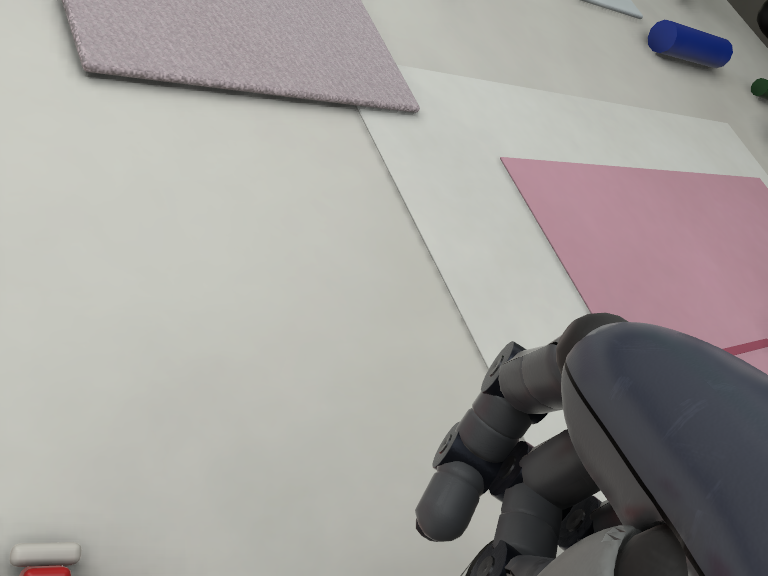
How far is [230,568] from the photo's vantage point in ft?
0.995

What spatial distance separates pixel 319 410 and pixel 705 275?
46.1 centimetres

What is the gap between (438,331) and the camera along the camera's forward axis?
0.452 m

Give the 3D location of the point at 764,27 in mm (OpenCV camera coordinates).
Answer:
(735, -503, 1390)

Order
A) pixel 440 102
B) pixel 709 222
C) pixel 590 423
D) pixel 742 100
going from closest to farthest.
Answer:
1. pixel 590 423
2. pixel 440 102
3. pixel 709 222
4. pixel 742 100

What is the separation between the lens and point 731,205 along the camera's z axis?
2.662ft

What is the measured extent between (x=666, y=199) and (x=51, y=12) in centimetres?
57.5

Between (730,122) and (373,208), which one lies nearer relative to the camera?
(373,208)

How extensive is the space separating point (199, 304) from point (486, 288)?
0.210 meters

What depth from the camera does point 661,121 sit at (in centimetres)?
85.4

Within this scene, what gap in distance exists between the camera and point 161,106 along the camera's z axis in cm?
43.7

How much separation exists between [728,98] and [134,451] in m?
1.024

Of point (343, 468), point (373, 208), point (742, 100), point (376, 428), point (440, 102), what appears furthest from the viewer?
point (742, 100)

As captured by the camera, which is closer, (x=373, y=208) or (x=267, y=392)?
(x=267, y=392)

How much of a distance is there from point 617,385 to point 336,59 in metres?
0.480

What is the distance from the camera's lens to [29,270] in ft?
1.091

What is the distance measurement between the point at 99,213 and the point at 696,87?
89.5cm

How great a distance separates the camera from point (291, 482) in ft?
1.117

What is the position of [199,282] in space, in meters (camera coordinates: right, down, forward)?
(-0.097, -0.003, 0.378)

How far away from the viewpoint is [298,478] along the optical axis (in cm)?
34.4

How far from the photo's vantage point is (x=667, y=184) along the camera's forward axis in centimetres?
75.2

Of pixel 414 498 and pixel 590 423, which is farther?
pixel 414 498

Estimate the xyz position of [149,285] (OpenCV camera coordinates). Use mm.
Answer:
(-118, -1, 361)
